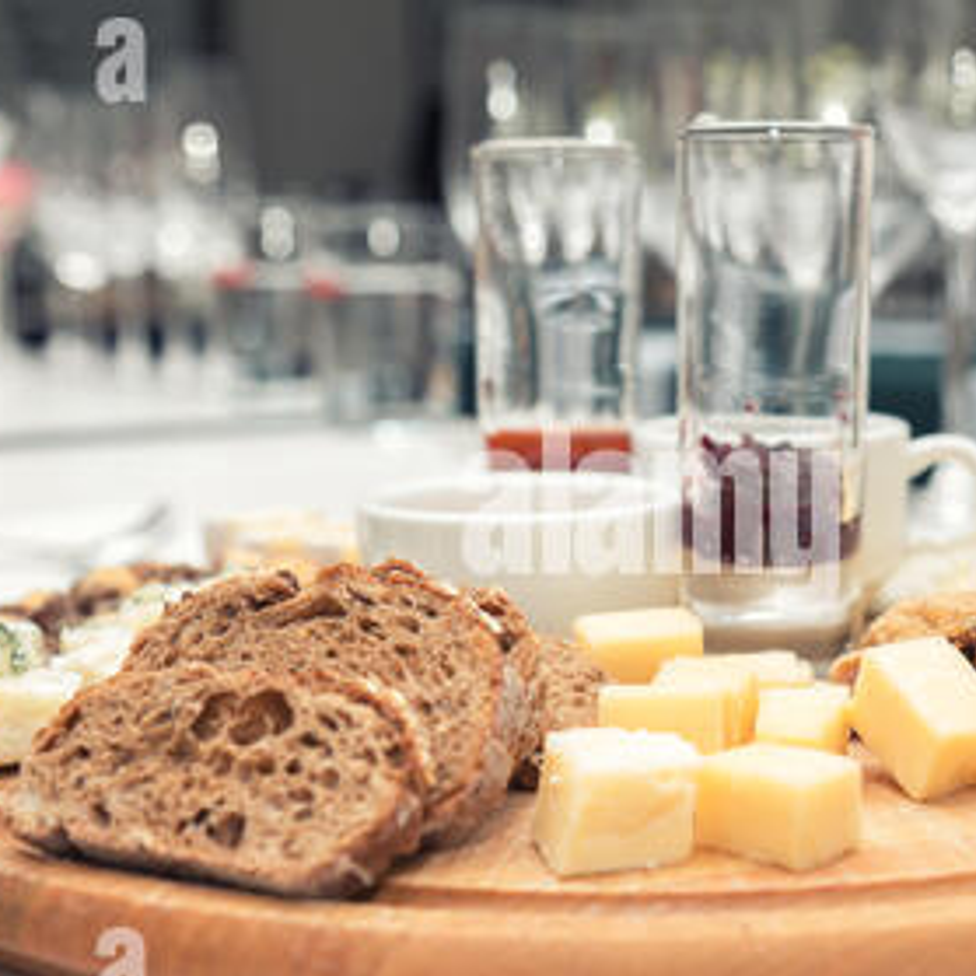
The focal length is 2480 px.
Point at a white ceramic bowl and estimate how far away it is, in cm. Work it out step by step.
Position in the image: (536, 540)
Endpoints: (358, 519), (676, 554)
Apparent span = √((676 - 358)² + (554 - 519)²) = 320 px
Actual span ≈ 6.7 cm
Distance = focal length × actual span / apparent span = 2480 × 6.7 / 320 = 51.9 cm
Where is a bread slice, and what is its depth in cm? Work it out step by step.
Position in the image: (232, 778)
Endpoints: (22, 771), (428, 785)
Apparent span = √((428 - 22)² + (785 - 771)²) = 406 px
Actual span ≈ 6.6 cm
Distance = focal length × actual span / apparent span = 2480 × 6.6 / 406 = 40.3 cm
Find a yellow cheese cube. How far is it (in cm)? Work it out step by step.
Position in the image: (613, 802)
Endpoints: (533, 820), (694, 781)
Apparent span = √((694 - 533)² + (820 - 781)²) = 166 px
Actual span ≈ 2.7 cm
Distance = focal length × actual span / apparent span = 2480 × 2.7 / 166 = 40.3 cm
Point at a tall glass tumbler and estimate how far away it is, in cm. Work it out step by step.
Position in the image: (771, 376)
Endpoints: (771, 124), (771, 641)
Apparent span = 641 - 124 = 517 px
Actual span ≈ 10.8 cm
Distance = focal length × actual span / apparent span = 2480 × 10.8 / 517 = 51.8 cm
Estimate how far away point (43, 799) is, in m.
0.405
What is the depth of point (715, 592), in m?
0.521
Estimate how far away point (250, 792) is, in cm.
40.1
